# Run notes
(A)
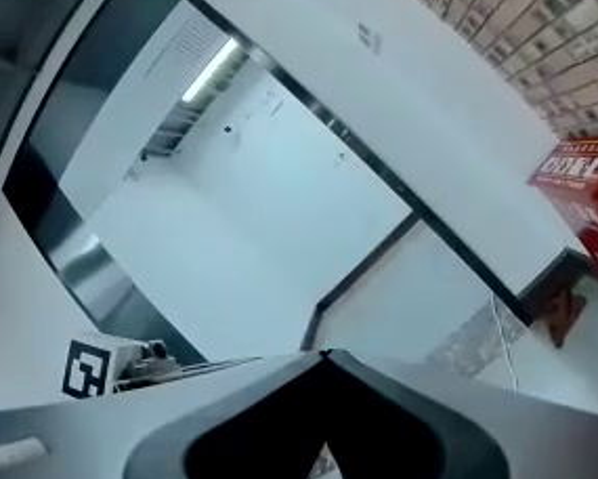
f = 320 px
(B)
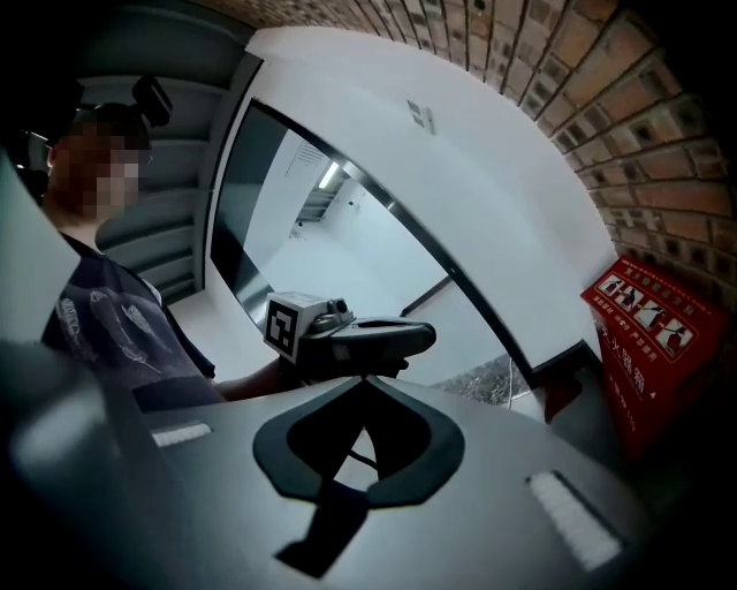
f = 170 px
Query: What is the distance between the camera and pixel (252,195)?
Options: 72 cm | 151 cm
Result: 151 cm
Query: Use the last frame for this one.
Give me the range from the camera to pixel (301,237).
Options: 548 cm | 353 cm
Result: 353 cm
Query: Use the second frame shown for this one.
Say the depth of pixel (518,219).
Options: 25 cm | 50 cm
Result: 50 cm
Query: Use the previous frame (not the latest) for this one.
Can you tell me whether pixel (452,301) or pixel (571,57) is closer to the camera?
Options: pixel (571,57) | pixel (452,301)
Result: pixel (571,57)
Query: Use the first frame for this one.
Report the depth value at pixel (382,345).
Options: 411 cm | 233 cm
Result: 233 cm
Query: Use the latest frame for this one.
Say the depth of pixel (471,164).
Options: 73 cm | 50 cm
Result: 50 cm
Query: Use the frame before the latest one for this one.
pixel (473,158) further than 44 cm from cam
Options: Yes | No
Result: Yes
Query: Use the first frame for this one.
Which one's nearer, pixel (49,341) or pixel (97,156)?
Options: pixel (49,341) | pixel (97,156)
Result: pixel (49,341)
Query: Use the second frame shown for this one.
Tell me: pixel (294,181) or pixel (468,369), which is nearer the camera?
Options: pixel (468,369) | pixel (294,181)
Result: pixel (468,369)
